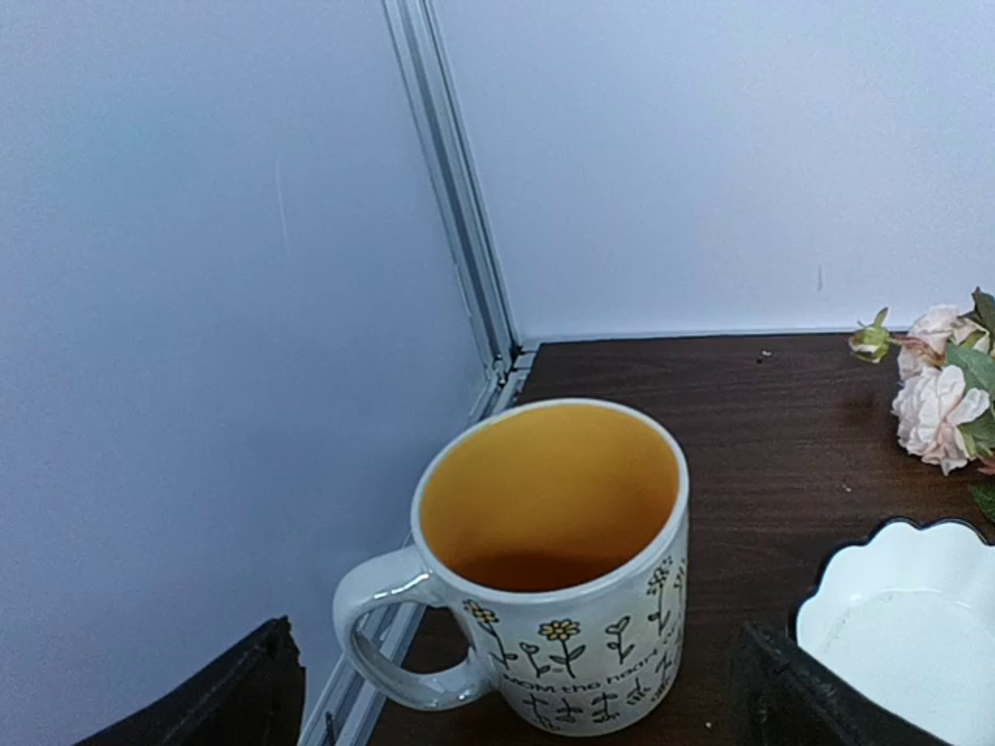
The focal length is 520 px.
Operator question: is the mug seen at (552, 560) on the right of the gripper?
Yes.
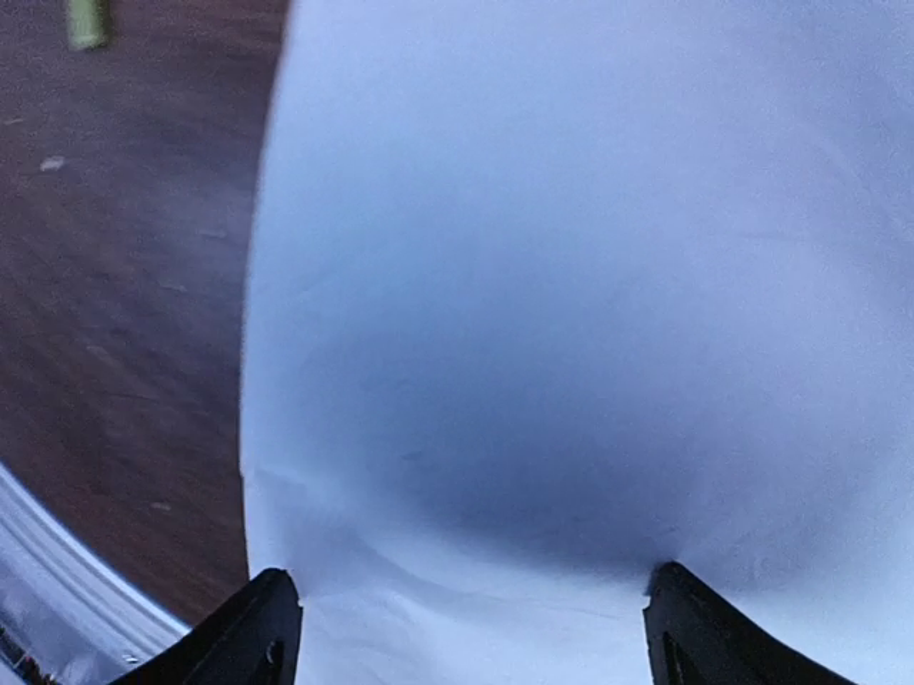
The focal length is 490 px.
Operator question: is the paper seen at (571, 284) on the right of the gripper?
Yes.
